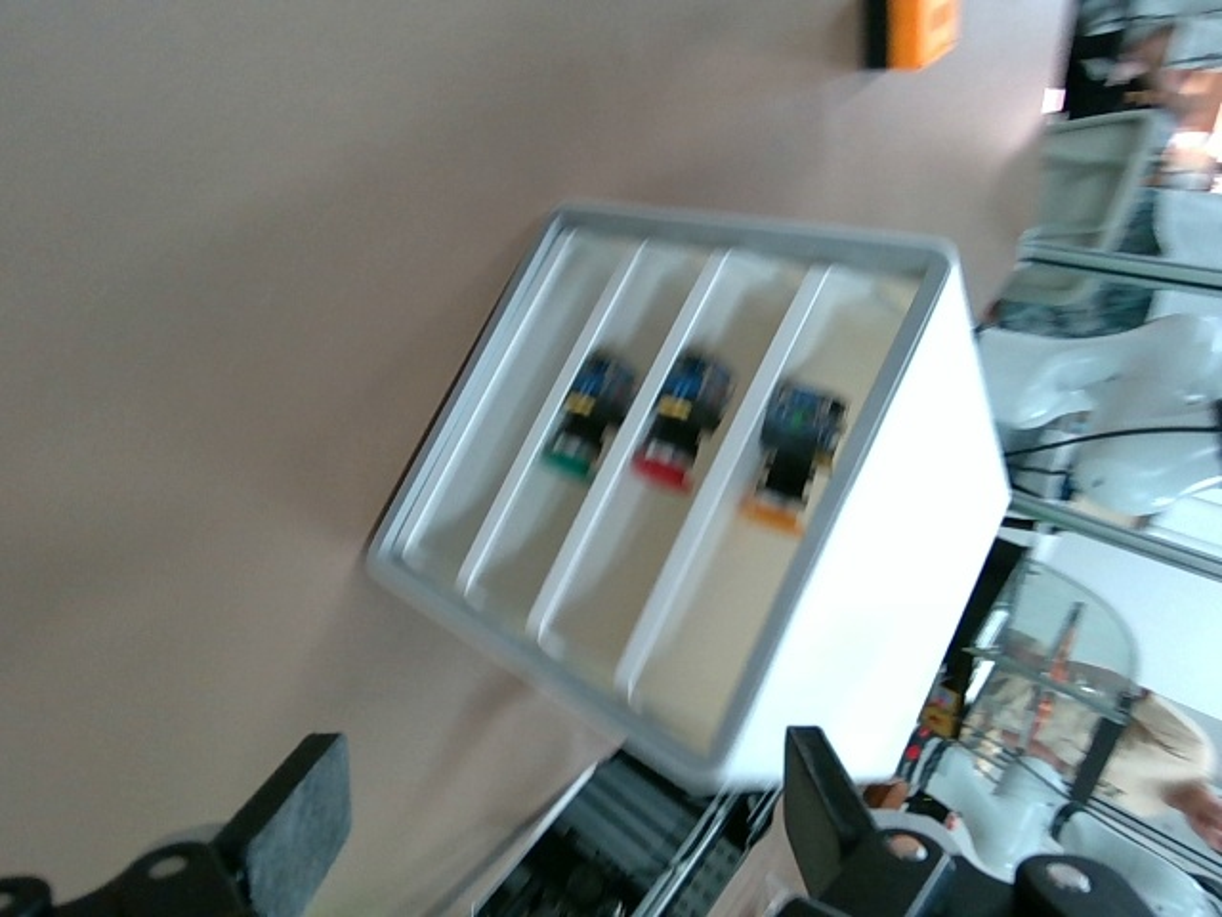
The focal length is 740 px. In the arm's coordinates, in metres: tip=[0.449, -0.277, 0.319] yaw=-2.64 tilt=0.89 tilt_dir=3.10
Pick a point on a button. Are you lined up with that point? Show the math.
Button: pixel (791, 449)
Going straight down, the gripper lands at: (112, 381)
Error right in the picture ≈ 0.236 m
Error up in the picture ≈ -0.047 m
Picture right, in the arm's axes = (cos(yaw), sin(yaw)) = (cos(-2.64), sin(-2.64)) = (-0.877, -0.481)
Picture up, in the arm's axes = (-sin(yaw), cos(yaw)) = (0.481, -0.877)
Move = error right × picture right + error up × picture up = 0.236 × (-0.877, -0.481) + (-0.047) × (0.481, -0.877) = (-0.230, -0.072) m
New position = tip + move = (0.449, -0.277) + (-0.230, -0.072) = (0.219, -0.349) m
Distance to move = √((-0.230)² + (-0.072)²) = 0.241 m
Lined up (within 0.02 m)? 0.241 ≥ 0.02, so no
